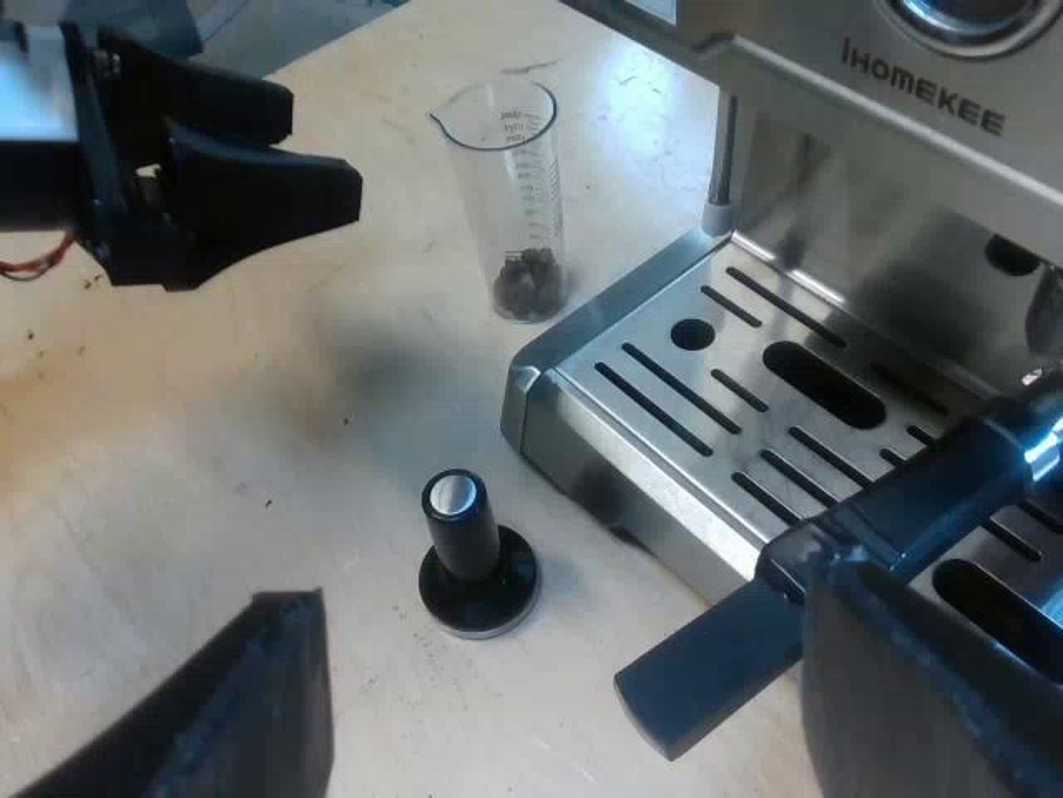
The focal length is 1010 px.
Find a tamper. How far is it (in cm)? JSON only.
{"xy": [477, 557], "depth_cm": 39.9}
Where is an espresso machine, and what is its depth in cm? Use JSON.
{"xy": [798, 83], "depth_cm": 23.2}
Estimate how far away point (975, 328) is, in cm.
38.7
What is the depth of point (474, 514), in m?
0.38
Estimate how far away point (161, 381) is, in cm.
52.5
